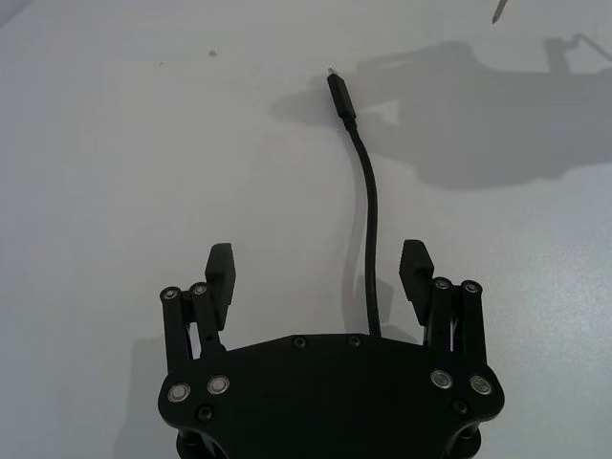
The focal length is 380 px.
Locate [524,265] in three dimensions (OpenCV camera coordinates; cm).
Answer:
(11.5, 1.8, 19.6)

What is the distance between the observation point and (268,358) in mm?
112

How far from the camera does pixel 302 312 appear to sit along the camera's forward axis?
0.197m

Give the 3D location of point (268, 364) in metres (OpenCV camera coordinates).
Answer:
(-0.011, 0.039, 0.110)

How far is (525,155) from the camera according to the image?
219 mm

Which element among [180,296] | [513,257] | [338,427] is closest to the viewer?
[338,427]

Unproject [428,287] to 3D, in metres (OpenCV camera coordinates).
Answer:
(0.051, 0.023, 0.154)

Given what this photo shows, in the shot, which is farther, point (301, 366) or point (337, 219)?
point (337, 219)

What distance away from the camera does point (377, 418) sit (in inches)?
3.79

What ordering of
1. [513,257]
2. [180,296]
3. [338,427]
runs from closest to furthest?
[338,427]
[180,296]
[513,257]

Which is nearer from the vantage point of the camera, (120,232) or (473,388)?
(473,388)

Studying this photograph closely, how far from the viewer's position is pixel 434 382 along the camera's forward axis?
0.344 ft

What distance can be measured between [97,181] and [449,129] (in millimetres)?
227

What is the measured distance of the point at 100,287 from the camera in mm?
213

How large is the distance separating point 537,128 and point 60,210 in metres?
0.302

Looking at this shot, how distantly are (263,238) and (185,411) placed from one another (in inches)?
4.92

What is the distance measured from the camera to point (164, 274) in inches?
8.40

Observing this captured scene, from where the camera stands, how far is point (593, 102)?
0.229 meters

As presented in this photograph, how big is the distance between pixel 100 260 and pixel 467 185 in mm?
219

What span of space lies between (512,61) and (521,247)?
13.0 cm

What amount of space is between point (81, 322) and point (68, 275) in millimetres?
33

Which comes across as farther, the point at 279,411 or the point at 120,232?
the point at 120,232

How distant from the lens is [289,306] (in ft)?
0.651
